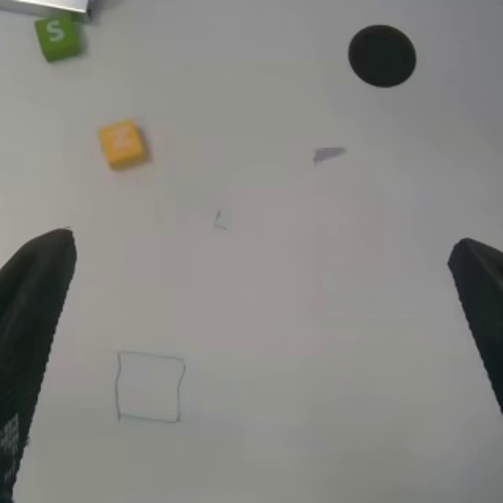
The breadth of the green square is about 31 millimeters.
